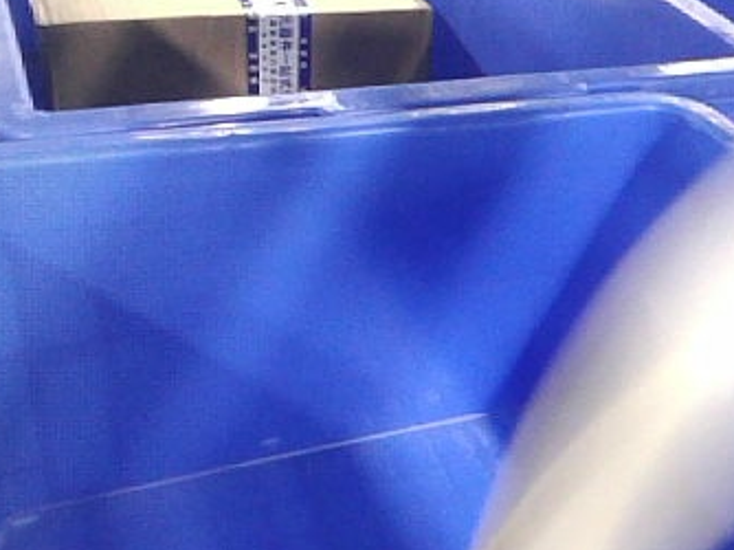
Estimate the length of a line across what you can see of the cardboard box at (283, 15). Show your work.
Actual span: about 24.8 cm
Edges: (39, 26), (430, 9)
Apparent span = sqrt((430 - 39)^2 + (26 - 9)^2) = 391 px
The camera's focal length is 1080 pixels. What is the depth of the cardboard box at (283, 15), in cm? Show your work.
Depth = focal length * actual span / apparent span = 1080 * 24.8 / 391 = 68.5 cm
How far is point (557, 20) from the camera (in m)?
0.682
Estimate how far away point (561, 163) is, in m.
0.472
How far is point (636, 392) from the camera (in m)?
0.147
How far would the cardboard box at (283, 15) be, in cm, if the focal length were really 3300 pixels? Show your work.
Depth = focal length * actual span / apparent span = 3300 * 24.8 / 391 = 209.3 cm
